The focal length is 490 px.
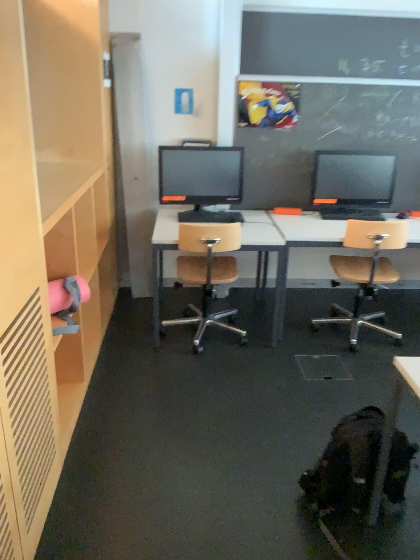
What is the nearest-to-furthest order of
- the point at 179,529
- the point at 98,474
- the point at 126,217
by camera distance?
the point at 179,529 < the point at 98,474 < the point at 126,217

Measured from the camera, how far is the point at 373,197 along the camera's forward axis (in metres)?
3.51

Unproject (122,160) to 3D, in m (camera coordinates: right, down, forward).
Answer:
(-0.67, -0.92, 3.75)

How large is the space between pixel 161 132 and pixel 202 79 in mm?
492

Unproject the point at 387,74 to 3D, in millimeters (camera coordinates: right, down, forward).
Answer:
(1270, -1471, 3499)

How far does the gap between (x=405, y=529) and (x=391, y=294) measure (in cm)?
231

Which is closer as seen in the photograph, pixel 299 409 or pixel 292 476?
pixel 292 476

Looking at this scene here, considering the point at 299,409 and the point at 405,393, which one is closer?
the point at 405,393

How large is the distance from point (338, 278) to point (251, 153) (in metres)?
1.10

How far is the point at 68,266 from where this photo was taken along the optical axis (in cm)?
264

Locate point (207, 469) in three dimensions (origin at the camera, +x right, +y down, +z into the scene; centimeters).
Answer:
(-1, 83, 218)

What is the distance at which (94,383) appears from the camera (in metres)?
2.78

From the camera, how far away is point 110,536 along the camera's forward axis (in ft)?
6.03

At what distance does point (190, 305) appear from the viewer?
11.7ft

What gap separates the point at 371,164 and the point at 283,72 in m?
0.90

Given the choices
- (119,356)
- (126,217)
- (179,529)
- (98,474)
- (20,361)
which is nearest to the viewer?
(20,361)

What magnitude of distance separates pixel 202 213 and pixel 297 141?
1.03 m

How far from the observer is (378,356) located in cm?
317

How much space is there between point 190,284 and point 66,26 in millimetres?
1765

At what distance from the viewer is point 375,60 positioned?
3484mm

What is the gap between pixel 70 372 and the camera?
97.0 inches

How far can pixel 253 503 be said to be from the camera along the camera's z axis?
200 centimetres

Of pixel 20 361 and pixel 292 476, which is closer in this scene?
pixel 20 361
